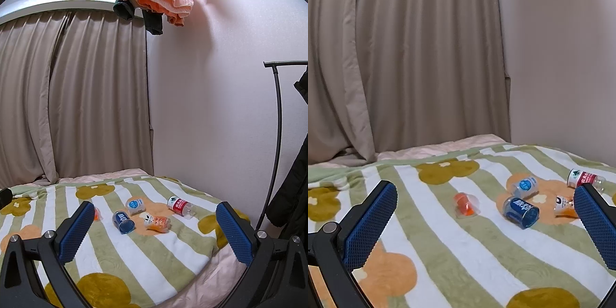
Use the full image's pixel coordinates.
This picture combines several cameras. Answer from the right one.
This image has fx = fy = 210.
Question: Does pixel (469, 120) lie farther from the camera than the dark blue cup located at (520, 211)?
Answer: yes

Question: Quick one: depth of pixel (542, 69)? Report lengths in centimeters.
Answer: 106.2 cm

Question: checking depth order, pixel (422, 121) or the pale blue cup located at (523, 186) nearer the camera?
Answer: the pale blue cup located at (523, 186)

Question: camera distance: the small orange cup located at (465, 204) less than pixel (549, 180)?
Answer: yes

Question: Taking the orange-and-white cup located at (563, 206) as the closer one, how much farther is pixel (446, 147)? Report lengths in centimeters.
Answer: 72.7 cm

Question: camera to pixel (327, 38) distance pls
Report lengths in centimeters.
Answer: 75.5 cm

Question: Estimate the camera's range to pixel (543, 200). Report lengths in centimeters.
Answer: 61.8 cm

